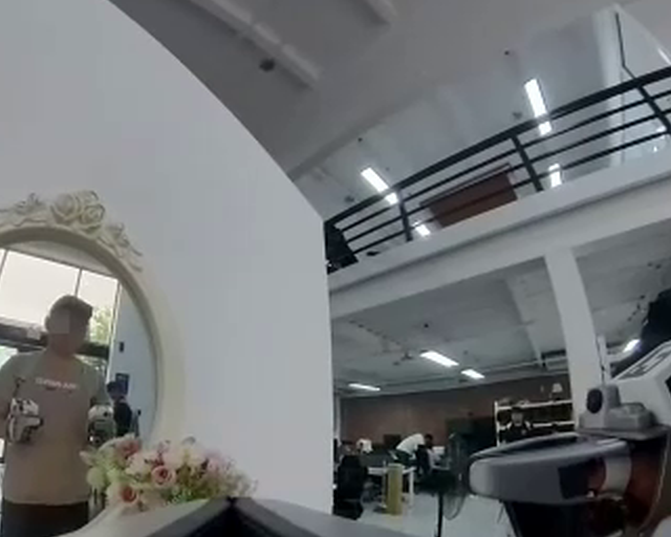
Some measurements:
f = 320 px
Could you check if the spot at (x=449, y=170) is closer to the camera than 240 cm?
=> No
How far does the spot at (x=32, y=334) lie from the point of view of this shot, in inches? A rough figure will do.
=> ~14 in
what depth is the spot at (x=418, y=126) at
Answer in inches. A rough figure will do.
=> ~175 in
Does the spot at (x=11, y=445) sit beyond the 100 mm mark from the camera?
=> Yes
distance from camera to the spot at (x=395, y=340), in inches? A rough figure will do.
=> ~164 in
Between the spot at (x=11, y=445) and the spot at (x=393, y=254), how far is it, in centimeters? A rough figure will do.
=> ~287 cm
